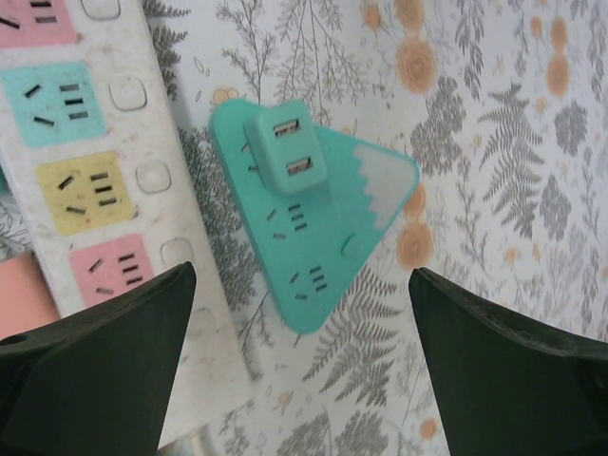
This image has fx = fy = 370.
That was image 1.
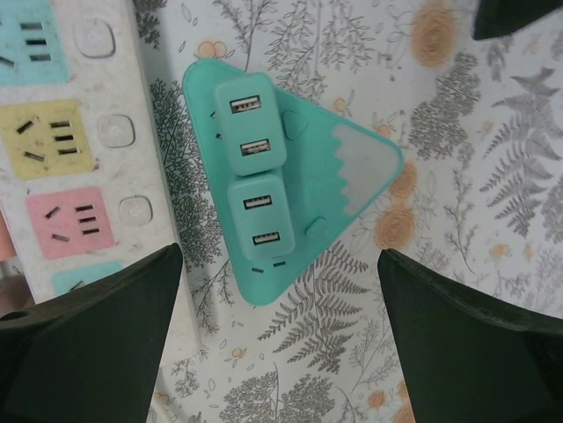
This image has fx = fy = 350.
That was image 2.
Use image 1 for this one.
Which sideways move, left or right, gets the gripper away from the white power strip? Right.
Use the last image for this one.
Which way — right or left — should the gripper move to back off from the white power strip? Right.
